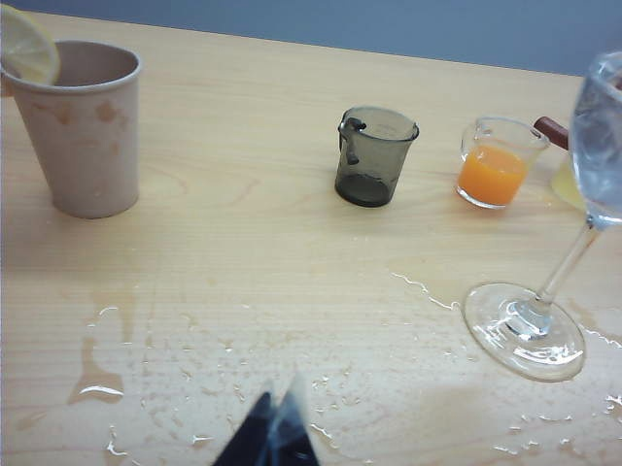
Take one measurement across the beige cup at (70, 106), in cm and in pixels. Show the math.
True span ~ 10.8 cm
Edge pixels: (68, 213), (72, 39)
Span in the image = sqrt((72 - 68)**2 + (213 - 39)**2) = 174 px
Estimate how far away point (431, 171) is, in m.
0.415
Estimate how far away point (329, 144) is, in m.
0.425
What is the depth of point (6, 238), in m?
0.267
